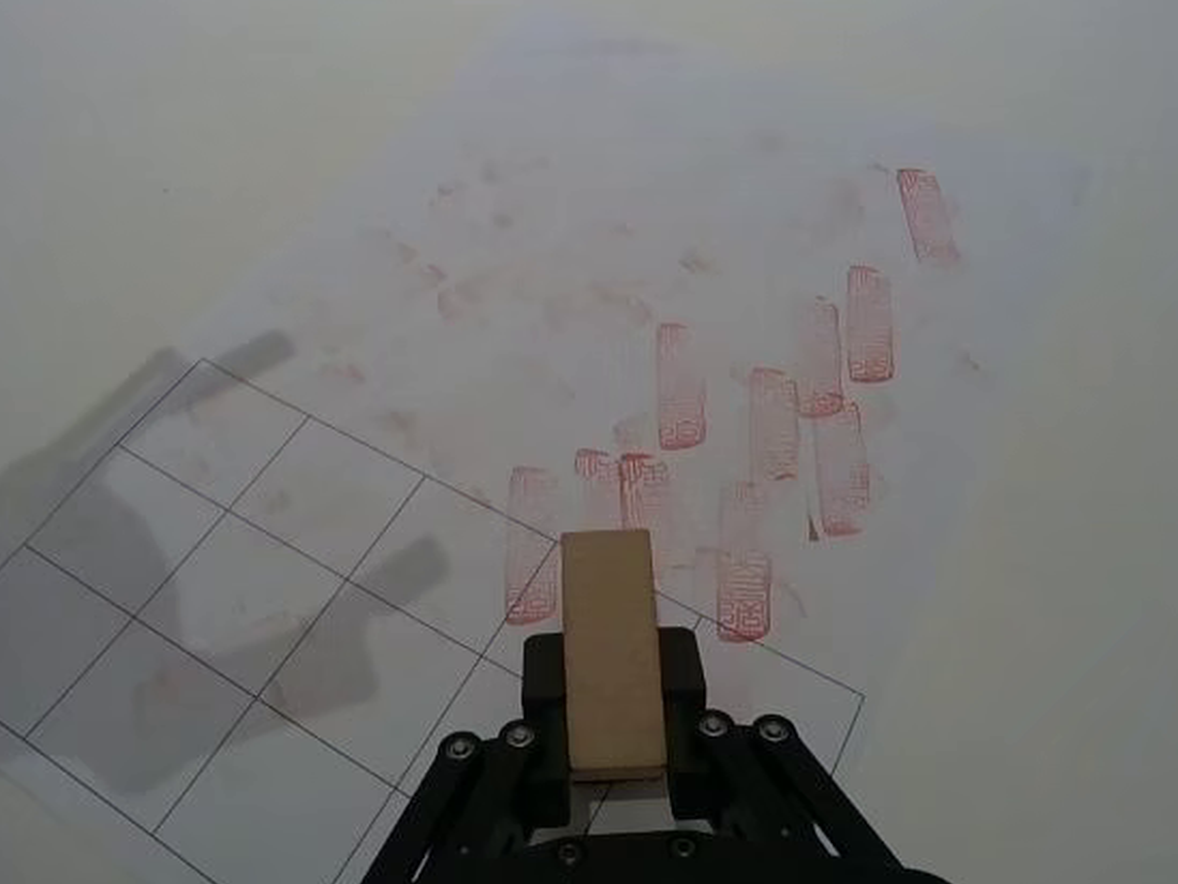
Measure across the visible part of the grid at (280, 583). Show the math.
Real size ≈ 9.7 cm
Edge pixels: (112, 808), (380, 450)
Size in pixels = sqrt((380 - 112)^2 + (808 - 450)^2) = 447 px
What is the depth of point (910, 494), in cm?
19.1
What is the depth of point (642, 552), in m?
0.172
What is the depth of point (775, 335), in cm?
21.1
